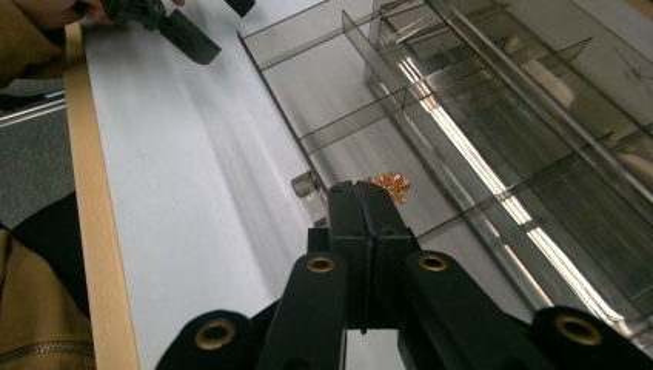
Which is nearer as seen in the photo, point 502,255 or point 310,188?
point 310,188

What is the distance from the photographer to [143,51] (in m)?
0.311

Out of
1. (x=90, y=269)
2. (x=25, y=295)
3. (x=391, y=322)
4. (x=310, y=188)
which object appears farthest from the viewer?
(x=25, y=295)

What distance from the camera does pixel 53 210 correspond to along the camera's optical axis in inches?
13.92

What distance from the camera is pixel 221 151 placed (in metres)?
0.261

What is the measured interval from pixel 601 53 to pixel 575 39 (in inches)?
0.82

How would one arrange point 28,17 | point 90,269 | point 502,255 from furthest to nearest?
point 28,17 → point 90,269 → point 502,255

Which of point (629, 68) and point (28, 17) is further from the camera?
point (28, 17)

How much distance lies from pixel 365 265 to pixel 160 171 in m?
0.222

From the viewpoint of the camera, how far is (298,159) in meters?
0.257

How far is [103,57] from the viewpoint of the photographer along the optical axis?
12.10 inches

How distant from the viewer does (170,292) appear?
0.212 meters

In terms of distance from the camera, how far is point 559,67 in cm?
25.4

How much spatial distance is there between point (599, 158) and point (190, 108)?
0.273 meters

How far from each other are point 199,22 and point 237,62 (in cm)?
7.3

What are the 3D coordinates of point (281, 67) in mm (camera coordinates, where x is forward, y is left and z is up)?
(303, 40, 106)

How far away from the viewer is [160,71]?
30.0 centimetres

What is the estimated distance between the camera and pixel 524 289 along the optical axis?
0.206 meters

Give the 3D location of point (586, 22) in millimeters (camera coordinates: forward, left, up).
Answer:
(237, -185, 116)

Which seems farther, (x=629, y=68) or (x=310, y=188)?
(x=629, y=68)

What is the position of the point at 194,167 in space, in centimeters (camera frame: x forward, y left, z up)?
(25.4, 9.9, 1.3)

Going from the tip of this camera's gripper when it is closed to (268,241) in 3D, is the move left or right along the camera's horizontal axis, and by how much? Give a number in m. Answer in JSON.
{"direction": "left", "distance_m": 0.047}

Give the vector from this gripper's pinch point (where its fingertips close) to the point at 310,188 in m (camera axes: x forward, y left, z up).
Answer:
(0.047, 0.016, 0.005)

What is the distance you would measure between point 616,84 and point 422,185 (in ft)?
0.497

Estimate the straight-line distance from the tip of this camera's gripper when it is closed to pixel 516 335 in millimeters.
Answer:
66

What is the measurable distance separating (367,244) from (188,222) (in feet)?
0.621

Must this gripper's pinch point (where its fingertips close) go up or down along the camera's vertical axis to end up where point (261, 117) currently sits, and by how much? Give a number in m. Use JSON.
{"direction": "up", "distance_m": 0.061}
